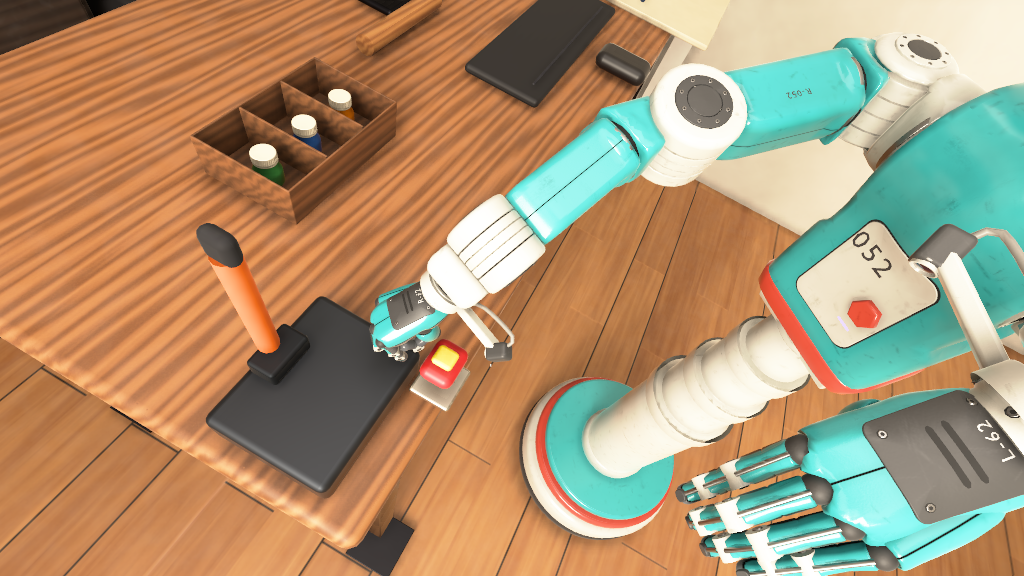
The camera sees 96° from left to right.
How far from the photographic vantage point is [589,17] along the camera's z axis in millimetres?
1006

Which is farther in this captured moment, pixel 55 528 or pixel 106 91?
pixel 55 528

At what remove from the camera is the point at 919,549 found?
0.505ft

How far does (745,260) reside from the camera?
1.841m

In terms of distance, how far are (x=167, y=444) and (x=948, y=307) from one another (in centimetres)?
138.8

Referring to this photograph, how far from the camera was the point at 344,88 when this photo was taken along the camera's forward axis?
26.92 inches

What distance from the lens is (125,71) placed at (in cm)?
65.2

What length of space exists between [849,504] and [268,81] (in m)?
0.831

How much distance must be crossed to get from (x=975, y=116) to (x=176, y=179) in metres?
0.811

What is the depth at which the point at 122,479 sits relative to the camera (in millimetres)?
1012

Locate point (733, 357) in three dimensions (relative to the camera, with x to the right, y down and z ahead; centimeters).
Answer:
(31.8, 10.0, 66.3)

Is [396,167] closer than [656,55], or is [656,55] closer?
[396,167]

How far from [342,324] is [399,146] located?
334 mm

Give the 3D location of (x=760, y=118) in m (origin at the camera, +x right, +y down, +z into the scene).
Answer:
(0.209, -0.143, 0.389)

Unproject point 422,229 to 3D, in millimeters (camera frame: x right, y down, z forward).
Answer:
(-122, -80, 632)

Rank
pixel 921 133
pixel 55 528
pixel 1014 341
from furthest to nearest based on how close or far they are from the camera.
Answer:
1. pixel 1014 341
2. pixel 55 528
3. pixel 921 133

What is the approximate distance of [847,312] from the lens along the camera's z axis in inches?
19.00

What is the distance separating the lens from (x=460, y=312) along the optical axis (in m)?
0.390

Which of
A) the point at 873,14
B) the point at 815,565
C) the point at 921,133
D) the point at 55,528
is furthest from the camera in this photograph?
the point at 873,14

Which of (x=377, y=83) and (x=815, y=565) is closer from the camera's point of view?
(x=815, y=565)

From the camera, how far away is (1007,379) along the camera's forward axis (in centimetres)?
15.4

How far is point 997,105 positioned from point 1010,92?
17 millimetres

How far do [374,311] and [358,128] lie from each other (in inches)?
13.04
